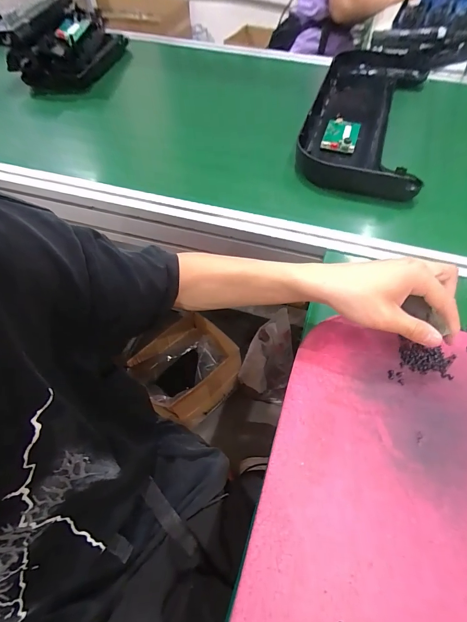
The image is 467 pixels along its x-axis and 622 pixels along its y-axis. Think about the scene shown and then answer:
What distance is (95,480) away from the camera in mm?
313

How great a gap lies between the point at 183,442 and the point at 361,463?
0.29 metres

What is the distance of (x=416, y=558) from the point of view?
0.22m

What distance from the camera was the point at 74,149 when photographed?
0.84 meters

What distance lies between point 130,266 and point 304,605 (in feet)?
1.08

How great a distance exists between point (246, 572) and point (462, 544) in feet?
0.59

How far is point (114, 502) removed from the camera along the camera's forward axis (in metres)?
0.34

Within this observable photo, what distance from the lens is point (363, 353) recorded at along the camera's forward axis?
0.34m

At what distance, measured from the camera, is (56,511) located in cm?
28.3

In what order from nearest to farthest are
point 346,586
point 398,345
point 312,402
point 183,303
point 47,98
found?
point 346,586, point 312,402, point 398,345, point 183,303, point 47,98

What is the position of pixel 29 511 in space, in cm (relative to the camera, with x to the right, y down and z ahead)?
(-17.0, 17.0, 24.9)

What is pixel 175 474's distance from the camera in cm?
42.5

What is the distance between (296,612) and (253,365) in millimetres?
742

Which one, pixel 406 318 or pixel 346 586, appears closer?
pixel 346 586

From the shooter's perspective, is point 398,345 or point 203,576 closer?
point 398,345

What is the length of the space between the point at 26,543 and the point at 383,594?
0.996 feet

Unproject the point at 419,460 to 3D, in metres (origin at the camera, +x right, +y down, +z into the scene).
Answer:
(0.175, 0.141, 0.268)

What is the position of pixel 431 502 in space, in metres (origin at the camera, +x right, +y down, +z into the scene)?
(0.175, 0.169, 0.246)

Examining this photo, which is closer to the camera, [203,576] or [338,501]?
[338,501]

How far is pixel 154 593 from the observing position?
33.9 centimetres

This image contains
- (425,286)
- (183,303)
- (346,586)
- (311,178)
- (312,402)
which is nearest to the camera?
(346,586)

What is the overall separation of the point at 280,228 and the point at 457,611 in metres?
0.47

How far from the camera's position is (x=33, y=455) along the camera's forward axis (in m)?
0.23
